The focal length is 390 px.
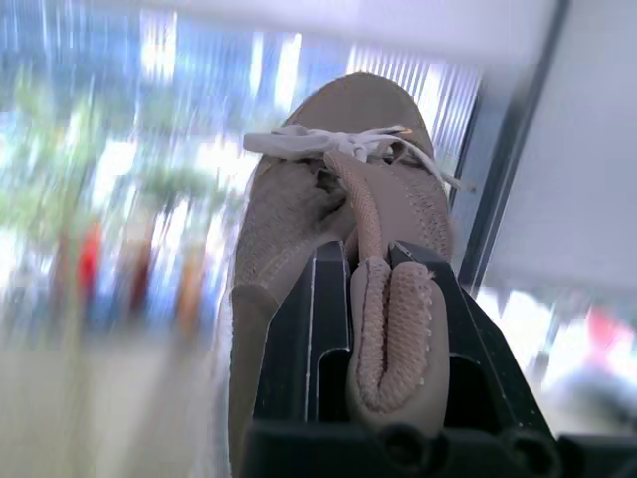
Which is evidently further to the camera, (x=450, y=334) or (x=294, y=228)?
(x=294, y=228)

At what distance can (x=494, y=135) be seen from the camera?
0.820 metres

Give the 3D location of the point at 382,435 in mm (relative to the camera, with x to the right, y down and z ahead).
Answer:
(9, 27, 52)

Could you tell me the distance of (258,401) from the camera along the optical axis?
5.6 centimetres

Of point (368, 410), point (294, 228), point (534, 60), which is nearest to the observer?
point (368, 410)

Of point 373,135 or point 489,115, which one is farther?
point 489,115

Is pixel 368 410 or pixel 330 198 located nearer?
pixel 368 410

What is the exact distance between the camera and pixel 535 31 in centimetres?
78.5

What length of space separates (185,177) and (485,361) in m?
0.962

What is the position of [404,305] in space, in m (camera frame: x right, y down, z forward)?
(0.014, 0.011, 0.064)

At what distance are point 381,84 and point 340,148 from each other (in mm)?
63

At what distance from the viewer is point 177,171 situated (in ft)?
3.086

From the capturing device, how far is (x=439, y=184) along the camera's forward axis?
146mm

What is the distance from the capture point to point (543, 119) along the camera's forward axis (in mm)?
802

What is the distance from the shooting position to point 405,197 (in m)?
0.115

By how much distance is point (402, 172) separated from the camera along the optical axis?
0.143 m

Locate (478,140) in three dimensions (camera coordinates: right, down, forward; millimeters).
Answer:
(339, -207, 831)

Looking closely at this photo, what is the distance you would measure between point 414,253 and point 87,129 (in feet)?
3.468

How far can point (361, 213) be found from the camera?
0.093 meters

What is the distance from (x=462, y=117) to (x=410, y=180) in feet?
2.672

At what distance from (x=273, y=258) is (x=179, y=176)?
2.953 feet

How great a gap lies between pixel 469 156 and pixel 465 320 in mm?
849

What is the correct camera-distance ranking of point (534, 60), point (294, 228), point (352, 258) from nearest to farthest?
point (352, 258)
point (294, 228)
point (534, 60)
